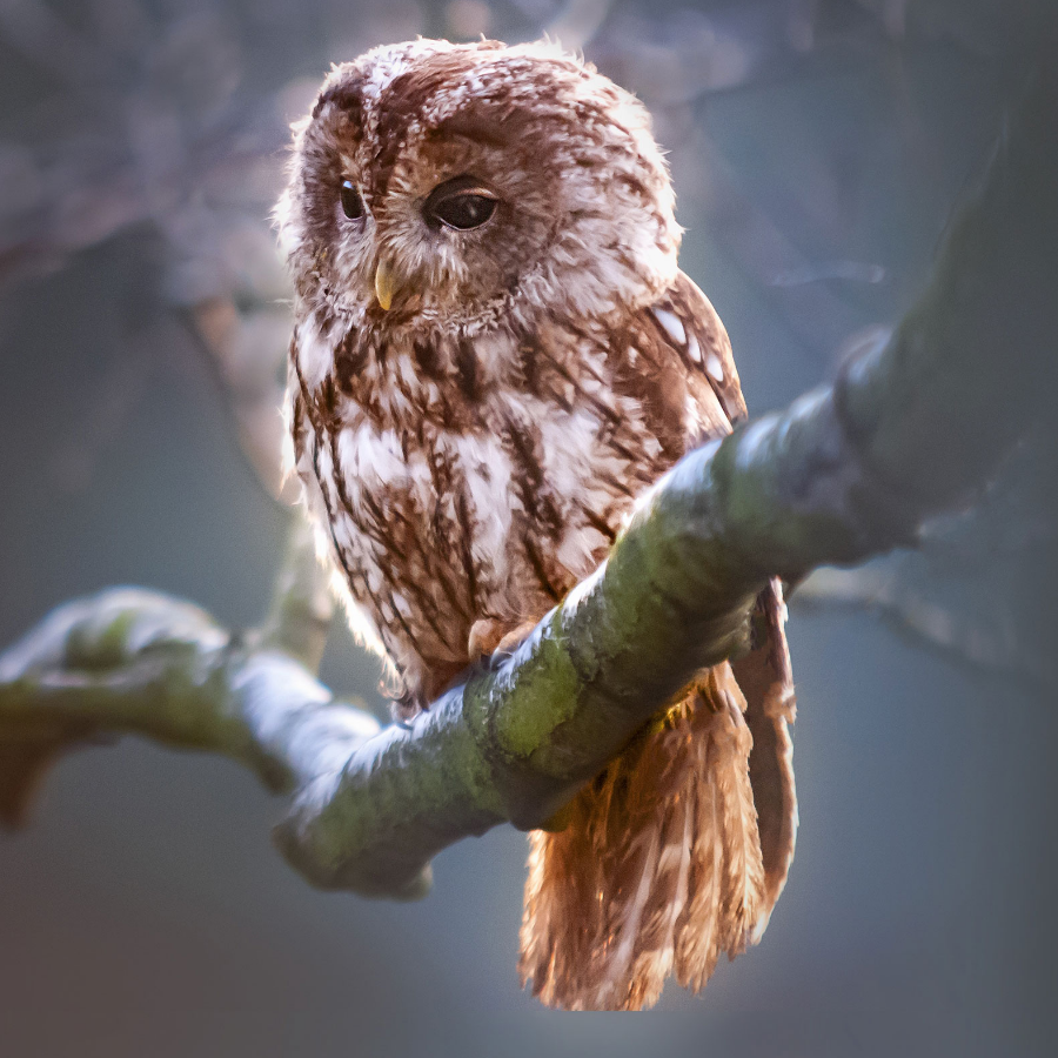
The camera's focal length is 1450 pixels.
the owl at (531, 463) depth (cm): 51
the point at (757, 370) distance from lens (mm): 539
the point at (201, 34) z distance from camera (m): 0.63
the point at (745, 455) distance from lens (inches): 15
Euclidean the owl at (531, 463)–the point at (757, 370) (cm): 9
